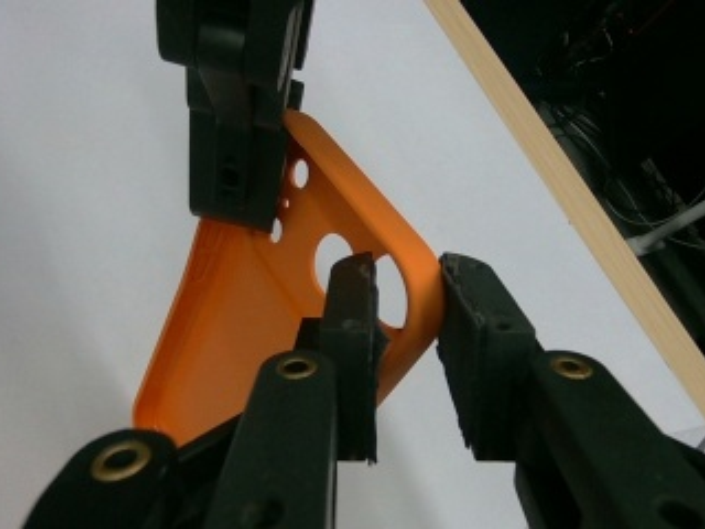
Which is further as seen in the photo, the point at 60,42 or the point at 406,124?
the point at 406,124

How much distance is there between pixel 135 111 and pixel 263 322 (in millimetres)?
215

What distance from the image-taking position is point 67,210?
0.794ft

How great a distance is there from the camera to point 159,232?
25.7 cm

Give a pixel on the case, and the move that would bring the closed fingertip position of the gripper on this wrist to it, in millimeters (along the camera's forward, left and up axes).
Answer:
(243, 320), offset (28, 44, -10)

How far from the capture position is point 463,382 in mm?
78

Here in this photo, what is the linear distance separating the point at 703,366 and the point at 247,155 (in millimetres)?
487

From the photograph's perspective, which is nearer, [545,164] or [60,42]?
[60,42]

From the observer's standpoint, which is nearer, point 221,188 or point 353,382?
point 353,382

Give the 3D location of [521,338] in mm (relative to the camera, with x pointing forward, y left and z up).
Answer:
(70, -25, -11)

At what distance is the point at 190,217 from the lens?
268mm

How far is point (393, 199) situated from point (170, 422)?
0.213 m

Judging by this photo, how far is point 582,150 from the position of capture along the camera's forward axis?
1.759 metres

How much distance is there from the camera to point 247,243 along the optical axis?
5.23 inches

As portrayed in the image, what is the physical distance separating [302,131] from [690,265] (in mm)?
2030

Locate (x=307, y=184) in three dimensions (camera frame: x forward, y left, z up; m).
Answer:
(0.107, 0.010, 0.018)

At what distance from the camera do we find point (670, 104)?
1.501 meters

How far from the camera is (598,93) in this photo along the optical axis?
6.155 feet
